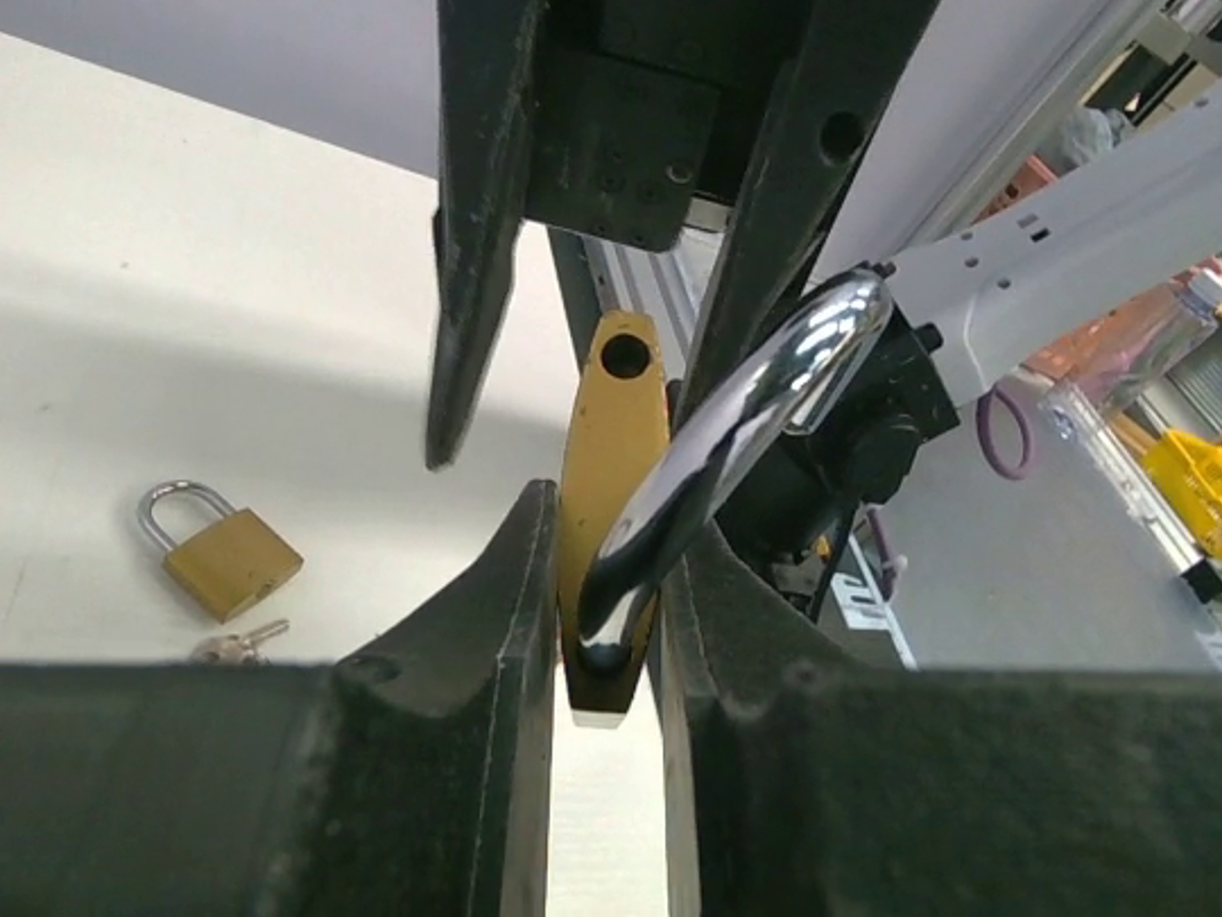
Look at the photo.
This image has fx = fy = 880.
What's the actual width across the small brass padlock? No need to be exact.
Something like 34 millimeters.
